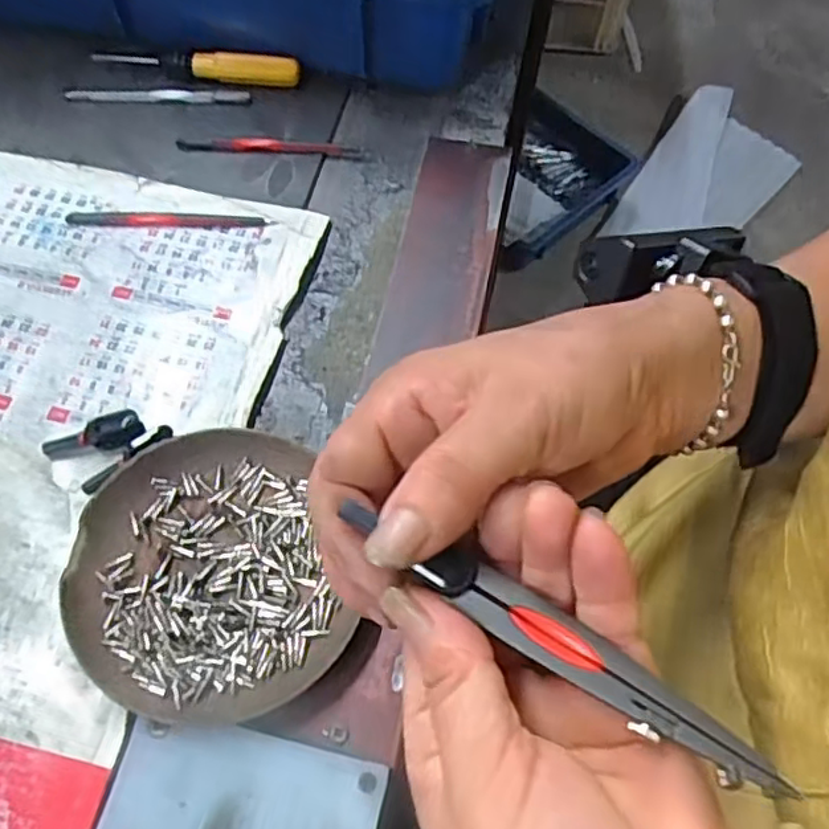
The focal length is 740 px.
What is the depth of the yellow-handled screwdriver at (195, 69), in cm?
44.8
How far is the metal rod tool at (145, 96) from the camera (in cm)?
44.1
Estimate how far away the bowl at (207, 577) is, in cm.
30.0
